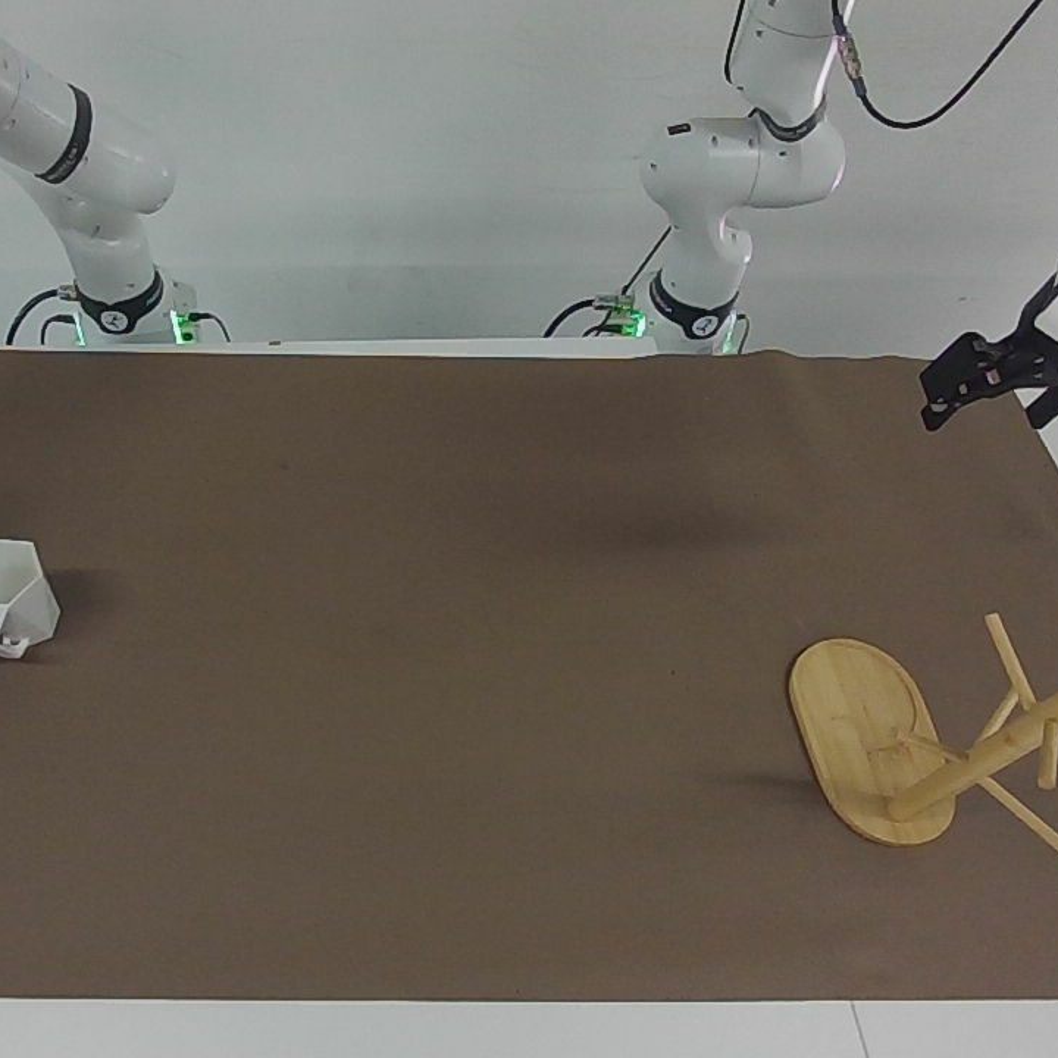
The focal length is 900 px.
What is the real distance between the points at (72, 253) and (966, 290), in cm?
187.3
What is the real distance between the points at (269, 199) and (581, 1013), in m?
1.489
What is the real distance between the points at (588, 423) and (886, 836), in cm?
57.5
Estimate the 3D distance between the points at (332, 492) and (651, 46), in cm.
102.0
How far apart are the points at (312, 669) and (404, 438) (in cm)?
34.4
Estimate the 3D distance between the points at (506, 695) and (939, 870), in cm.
43.6
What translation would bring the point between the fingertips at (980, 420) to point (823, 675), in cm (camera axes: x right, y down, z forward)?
-4.1, 24.7, 19.5
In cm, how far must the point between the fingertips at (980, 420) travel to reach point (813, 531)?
32.6
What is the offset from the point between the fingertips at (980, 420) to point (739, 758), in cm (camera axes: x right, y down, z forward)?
-14.7, 32.4, 15.0
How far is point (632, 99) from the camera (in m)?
1.607
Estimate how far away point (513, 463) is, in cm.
113.6
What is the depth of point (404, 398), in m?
1.202
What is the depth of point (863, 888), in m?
0.842
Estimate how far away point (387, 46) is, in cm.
151.3
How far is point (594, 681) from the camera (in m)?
0.965
